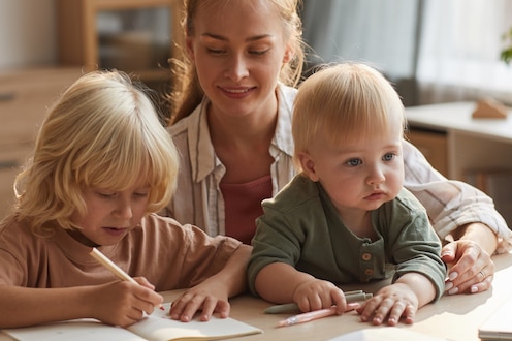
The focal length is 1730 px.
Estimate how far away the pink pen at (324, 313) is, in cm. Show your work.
Edge pixels: (277, 324), (361, 305)
Real span parallel to the image plane: about 10.6 cm
Span in the image = sqrt((361 - 277)^2 + (324 - 305)^2) = 86 px
Depth = focal length * real span / span in the image = 1730 * 10.6 / 86 = 213.2 cm
